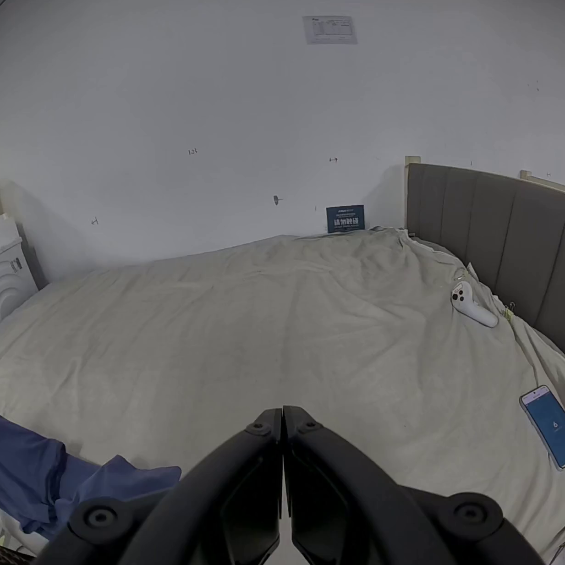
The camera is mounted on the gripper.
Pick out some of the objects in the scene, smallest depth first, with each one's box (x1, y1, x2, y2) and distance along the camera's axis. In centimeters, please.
- white game controller: [451, 280, 498, 328]; 49.3 cm
- dark blue box: [326, 205, 365, 233]; 115.4 cm

